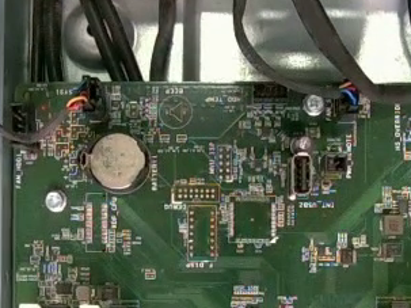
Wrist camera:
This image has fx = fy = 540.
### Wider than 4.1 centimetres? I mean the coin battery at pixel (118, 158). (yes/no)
no

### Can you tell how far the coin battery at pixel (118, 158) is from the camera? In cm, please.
19.1

